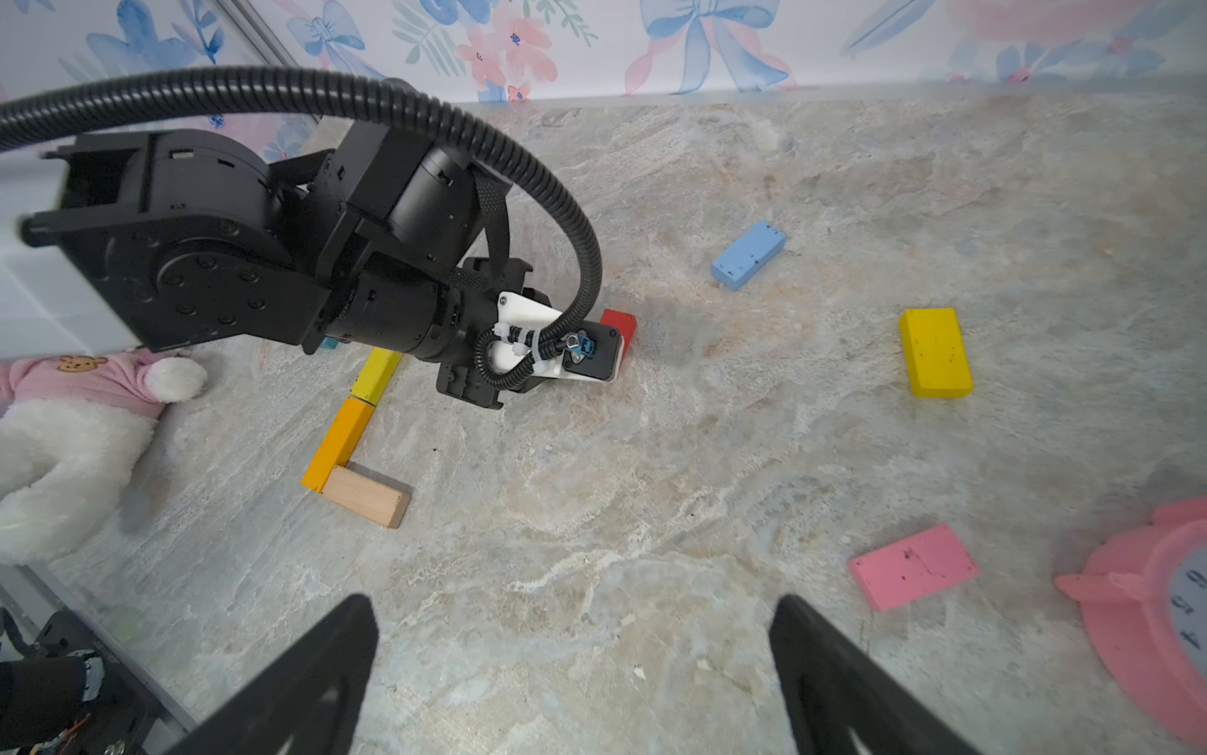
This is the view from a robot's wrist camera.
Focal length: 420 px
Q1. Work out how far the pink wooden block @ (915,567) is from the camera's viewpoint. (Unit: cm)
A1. approximately 25.9 cm

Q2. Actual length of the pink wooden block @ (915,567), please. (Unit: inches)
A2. approximately 2.6 in

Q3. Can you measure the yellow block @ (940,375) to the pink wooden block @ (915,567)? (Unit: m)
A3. approximately 0.126 m

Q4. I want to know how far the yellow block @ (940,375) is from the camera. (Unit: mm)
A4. approximately 297 mm

